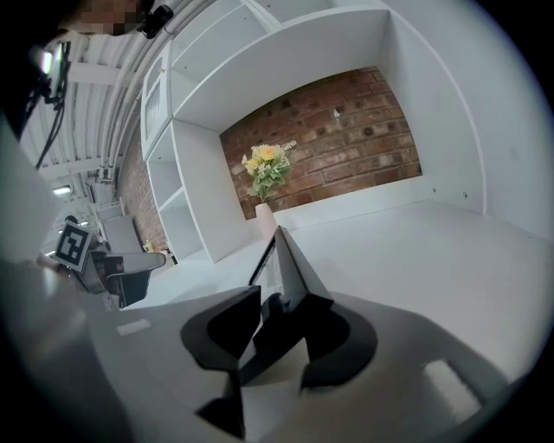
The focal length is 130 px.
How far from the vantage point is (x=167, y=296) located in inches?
9.33

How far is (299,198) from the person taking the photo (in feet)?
1.75

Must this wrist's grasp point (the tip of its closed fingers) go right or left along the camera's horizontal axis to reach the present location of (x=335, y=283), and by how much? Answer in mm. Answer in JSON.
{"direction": "right", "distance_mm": 87}

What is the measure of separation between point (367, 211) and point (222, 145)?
0.70 meters

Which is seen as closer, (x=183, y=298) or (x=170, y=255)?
(x=183, y=298)

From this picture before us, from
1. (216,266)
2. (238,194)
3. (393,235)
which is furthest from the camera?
(238,194)

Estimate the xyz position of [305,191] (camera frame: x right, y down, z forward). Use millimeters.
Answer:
(118, -118, 514)

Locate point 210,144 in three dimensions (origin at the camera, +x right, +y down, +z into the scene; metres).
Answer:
(-0.260, -0.303, 0.439)

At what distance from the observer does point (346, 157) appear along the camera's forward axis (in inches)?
16.68

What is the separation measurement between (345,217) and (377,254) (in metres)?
0.24

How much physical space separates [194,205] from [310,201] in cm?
41.7

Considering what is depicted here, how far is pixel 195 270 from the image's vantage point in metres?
0.35

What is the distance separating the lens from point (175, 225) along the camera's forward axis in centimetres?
49.8

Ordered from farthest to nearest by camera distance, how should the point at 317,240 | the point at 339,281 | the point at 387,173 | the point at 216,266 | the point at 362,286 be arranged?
the point at 387,173, the point at 216,266, the point at 317,240, the point at 339,281, the point at 362,286

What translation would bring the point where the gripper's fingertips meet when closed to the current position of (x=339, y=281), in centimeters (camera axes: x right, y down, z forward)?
(9.3, 3.0, 5.2)

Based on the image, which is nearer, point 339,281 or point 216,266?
point 339,281

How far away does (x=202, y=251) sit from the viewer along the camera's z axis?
54.6 cm

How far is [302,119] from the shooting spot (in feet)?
1.43

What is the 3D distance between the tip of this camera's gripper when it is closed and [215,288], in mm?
190

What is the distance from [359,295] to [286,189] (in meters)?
0.47

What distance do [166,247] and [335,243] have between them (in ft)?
5.25

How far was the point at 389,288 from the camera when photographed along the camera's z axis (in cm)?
11.3

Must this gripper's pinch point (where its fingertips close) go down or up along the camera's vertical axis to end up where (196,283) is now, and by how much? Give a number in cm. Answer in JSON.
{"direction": "down", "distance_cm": 10.1}

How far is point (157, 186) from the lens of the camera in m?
0.44

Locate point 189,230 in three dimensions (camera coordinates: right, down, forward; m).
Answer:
(-0.417, 0.046, 0.554)

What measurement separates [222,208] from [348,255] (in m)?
0.41
